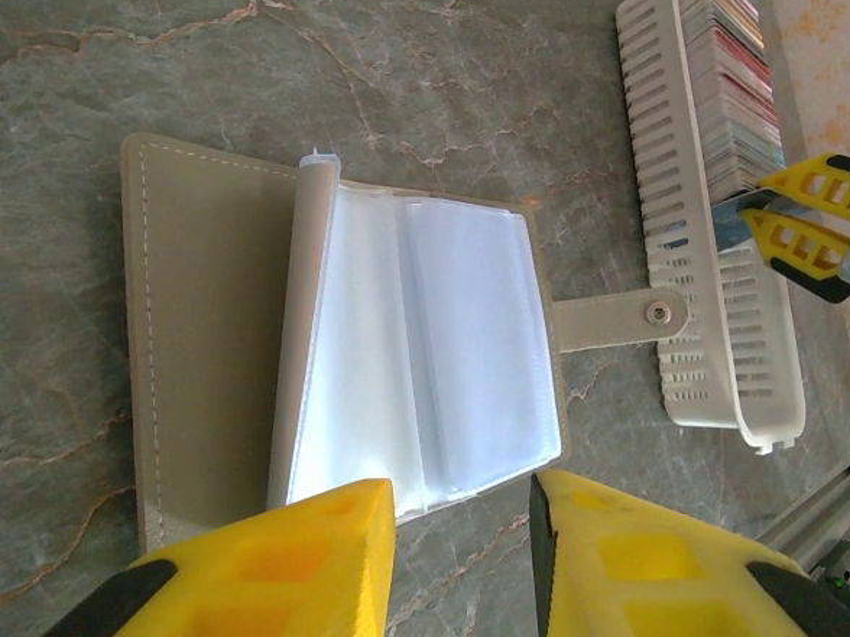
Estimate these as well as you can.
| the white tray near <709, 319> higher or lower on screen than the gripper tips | Higher. |
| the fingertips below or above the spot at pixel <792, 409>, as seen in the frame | Below. |
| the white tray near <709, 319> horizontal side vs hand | Right. |
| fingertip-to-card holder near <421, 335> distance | 0.088 m. |
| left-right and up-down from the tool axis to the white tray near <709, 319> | 0.117 m right and 0.057 m down. |
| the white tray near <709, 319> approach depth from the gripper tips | 0.169 m. |
